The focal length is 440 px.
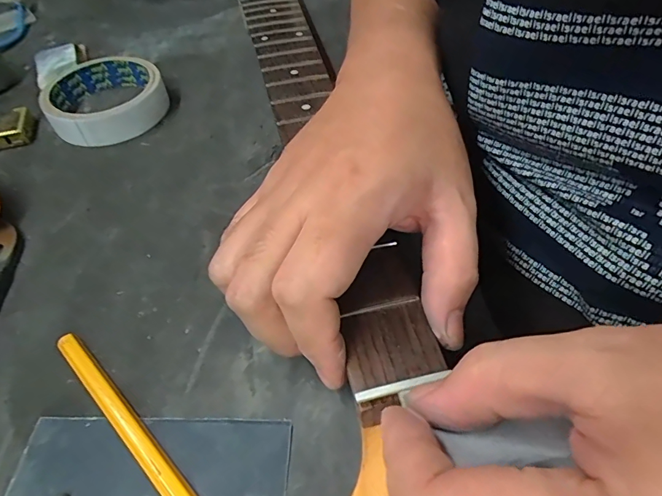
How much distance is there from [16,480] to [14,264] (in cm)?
12.5

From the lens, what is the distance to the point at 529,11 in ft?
0.622

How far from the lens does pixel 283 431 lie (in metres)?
0.190

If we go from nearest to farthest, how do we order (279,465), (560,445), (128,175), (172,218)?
(560,445) < (279,465) < (172,218) < (128,175)

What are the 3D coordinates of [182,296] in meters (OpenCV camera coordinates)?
(-0.080, 0.026, 0.238)

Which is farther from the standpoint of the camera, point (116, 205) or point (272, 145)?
point (272, 145)

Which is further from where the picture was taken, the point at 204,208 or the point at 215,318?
the point at 204,208

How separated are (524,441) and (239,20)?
44.9 cm

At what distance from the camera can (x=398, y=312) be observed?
0.638 ft

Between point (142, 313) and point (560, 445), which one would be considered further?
point (142, 313)

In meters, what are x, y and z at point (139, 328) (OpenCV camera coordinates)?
(-0.099, 0.042, 0.226)

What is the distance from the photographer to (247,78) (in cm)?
37.9

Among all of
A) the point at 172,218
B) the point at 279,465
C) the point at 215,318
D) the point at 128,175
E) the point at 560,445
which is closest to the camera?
the point at 560,445

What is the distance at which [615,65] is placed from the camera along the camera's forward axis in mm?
180

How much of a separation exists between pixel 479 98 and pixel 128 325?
22.5cm

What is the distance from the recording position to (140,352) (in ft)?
0.715

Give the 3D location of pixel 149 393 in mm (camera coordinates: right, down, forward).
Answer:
(-85, 68, 204)

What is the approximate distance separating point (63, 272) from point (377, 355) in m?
0.190

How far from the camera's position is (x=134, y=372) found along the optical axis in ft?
0.693

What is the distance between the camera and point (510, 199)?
265 millimetres

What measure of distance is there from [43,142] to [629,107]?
14.71 inches

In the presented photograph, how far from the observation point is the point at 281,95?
0.312 metres

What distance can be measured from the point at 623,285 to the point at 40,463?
0.909ft
